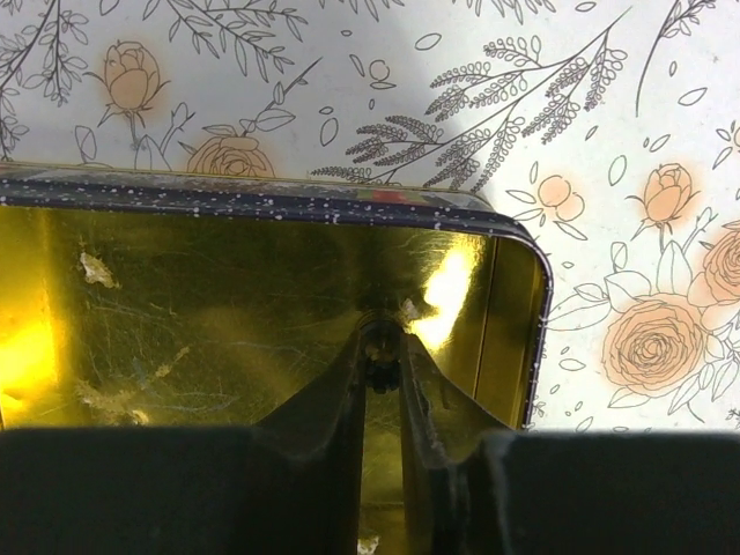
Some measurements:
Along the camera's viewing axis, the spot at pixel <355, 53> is 148 mm out.
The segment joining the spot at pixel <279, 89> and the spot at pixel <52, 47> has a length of 66 mm.
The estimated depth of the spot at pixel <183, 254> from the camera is 162 mm.
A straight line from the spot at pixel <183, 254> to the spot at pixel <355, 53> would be 82 mm long.
